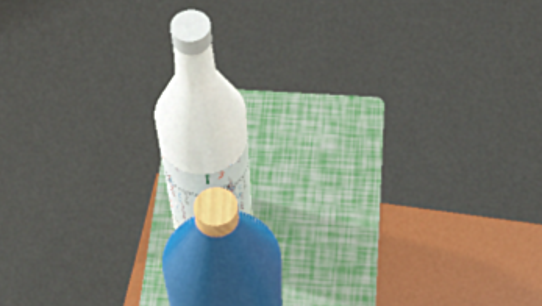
1. Camera distance of the bottle seen at (200, 124)?
[a] 2.108 m [b] 0.975 m [c] 0.451 m
[b] 0.975 m
2. What's the range from the camera to the surface at (160, 117)?
[a] 1.954 m [b] 0.509 m [c] 0.998 m [d] 0.260 m
[c] 0.998 m
3. Find the depth of the surface at (231, 245).
[a] 0.166 m [b] 0.486 m [c] 0.832 m [d] 0.285 m
[c] 0.832 m
4. For this image, determine the depth of the surface at (288, 255).
[a] 1.145 m [b] 0.674 m
[a] 1.145 m
5. How far would I have to move to get from the surface at (288, 255) to the surface at (146, 100) in a straight line?
[a] 1.056 m [b] 0.752 m [c] 0.381 m [d] 0.535 m
[a] 1.056 m
6. depth from camera for the surface at (117, 209)
[a] 4.204 m [b] 8.698 m [c] 0.983 m [d] 2.032 m
[d] 2.032 m
7. Need depth of the surface at (146, 100) from the camera.
[a] 2.155 m [b] 1.398 m
[a] 2.155 m
8. Could you estimate how far the surface at (249, 245) is from the camera?
[a] 0.843 m [b] 0.591 m [c] 1.719 m [d] 1.204 m
[a] 0.843 m
